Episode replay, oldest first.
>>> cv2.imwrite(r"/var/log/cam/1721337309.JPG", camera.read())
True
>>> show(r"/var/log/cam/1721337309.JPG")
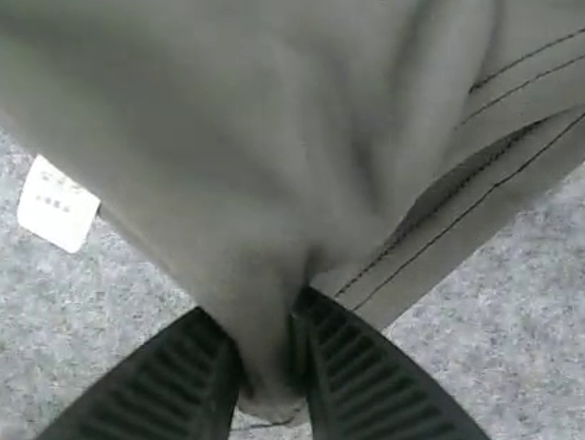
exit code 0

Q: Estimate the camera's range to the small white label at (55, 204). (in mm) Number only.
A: 182
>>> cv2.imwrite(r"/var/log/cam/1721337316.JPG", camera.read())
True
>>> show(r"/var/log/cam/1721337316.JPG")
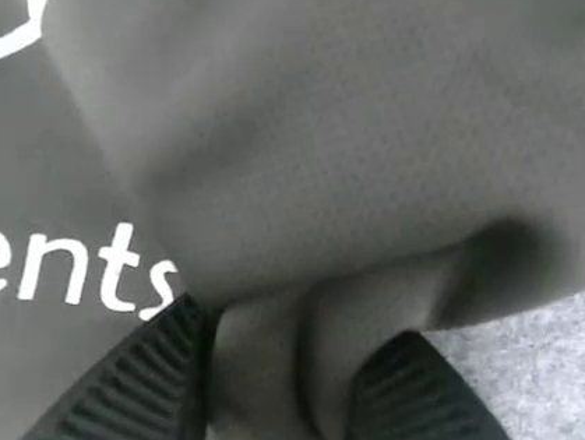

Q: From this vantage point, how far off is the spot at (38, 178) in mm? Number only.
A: 119
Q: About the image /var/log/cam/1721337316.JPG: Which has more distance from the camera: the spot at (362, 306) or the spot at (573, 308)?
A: spot at (573, 308)
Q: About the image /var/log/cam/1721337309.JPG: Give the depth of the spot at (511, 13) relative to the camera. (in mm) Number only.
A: 146
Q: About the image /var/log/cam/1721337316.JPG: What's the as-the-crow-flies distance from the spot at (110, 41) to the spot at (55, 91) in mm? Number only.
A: 15
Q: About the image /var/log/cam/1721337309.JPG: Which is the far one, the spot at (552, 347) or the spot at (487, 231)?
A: spot at (552, 347)
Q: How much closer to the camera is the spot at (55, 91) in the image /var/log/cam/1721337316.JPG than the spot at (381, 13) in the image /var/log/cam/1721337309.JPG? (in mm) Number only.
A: 31
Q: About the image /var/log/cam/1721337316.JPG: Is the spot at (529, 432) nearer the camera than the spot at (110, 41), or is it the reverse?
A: spot at (110, 41)
